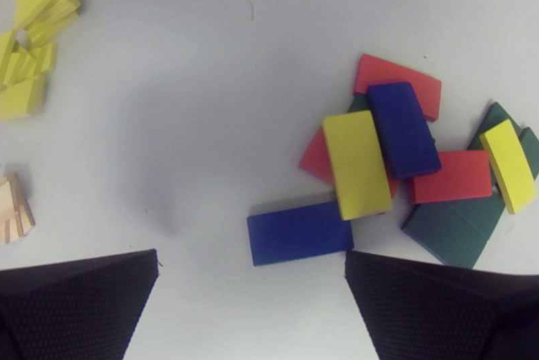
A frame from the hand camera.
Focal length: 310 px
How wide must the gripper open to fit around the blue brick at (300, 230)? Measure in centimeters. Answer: 2.1 cm
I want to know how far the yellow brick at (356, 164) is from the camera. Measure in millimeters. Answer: 118 mm
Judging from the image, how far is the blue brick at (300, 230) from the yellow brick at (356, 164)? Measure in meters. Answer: 0.035 m
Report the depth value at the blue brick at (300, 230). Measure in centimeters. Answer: 12.3 cm
